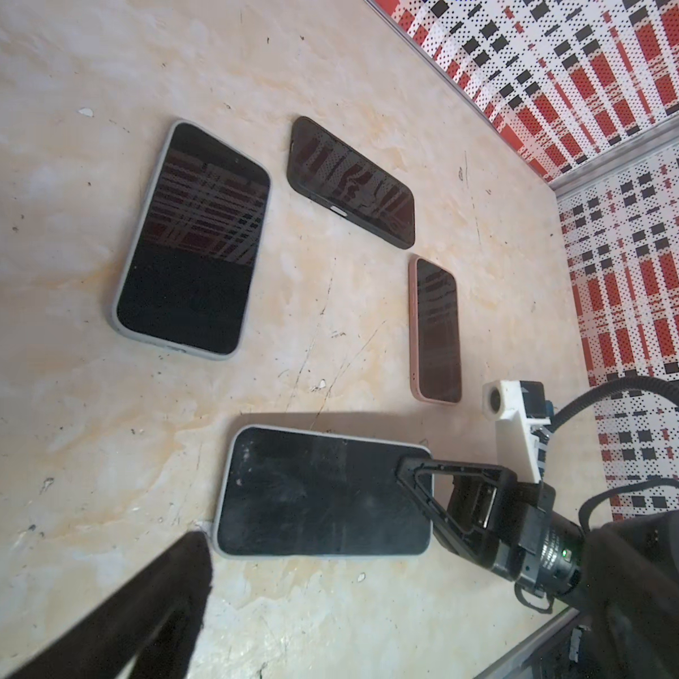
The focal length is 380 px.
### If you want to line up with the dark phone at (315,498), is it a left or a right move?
left

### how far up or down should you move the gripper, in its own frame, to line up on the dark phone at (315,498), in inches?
5.1in down

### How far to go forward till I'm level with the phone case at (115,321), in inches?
about 5.3in

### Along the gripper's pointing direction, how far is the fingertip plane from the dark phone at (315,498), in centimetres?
about 13.4cm

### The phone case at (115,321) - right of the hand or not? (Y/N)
N

